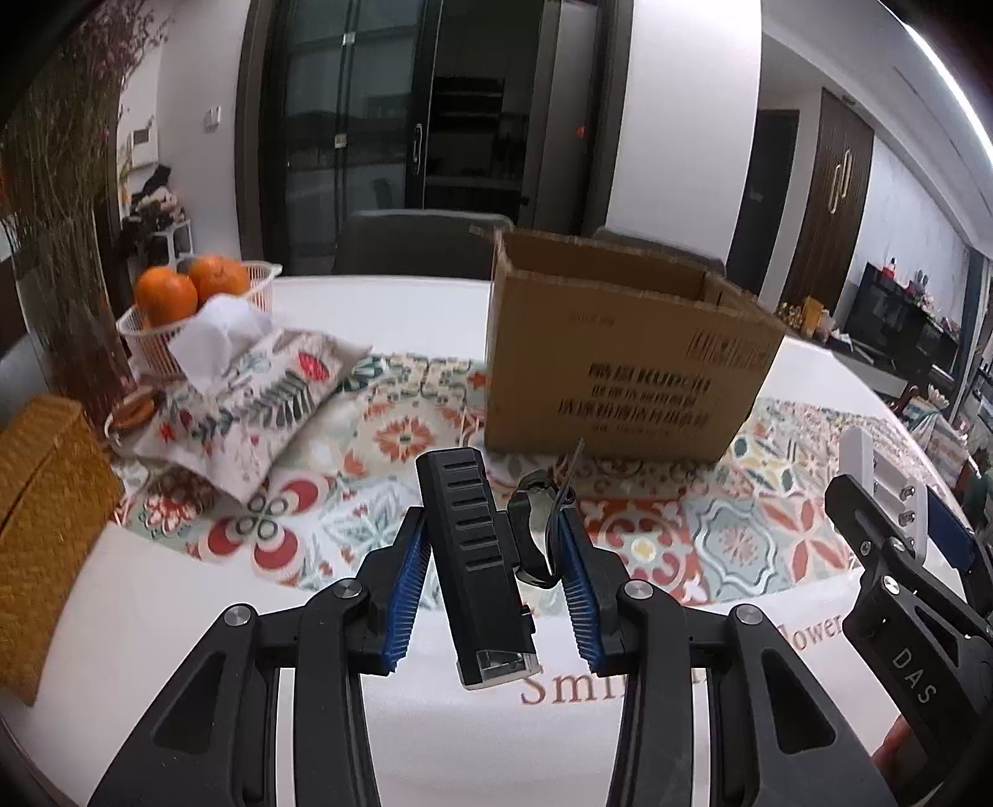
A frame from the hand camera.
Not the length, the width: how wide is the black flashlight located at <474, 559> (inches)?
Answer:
0.8 inches
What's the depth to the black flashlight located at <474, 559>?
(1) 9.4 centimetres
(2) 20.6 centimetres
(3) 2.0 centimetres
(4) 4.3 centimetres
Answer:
1
